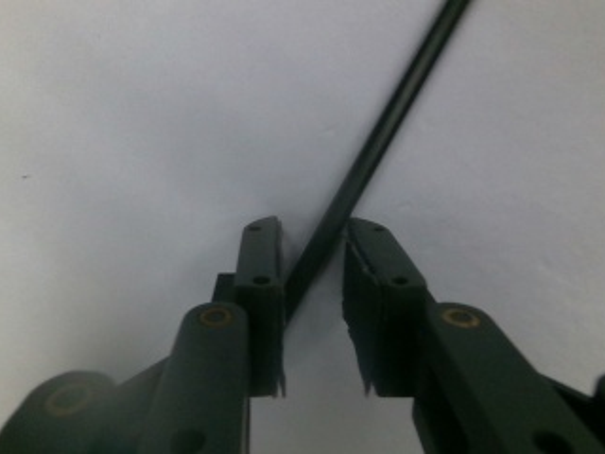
Operator: What's the camera depth reading for the point at (547,243)? Measure in mm. No need to be exact.
Robot: The distance from the camera to the point at (547,243) is 112 mm.
Operator: At what distance from the camera does the point at (420,290) appear? Measure in mm. No need to be exact.
Robot: The range from the camera to the point at (420,290) is 70 mm.
Operator: What is the distance between the camera and the point at (267,40)? Measure in mm. No need to be exact.
Robot: The depth of the point at (267,40) is 99 mm.
Operator: Compute the norm of the vector from the point at (103,212) to the point at (547,243). Measure in mm. No need to be exact.
Robot: The actual distance between the point at (103,212) and the point at (547,243) is close to 117 mm.
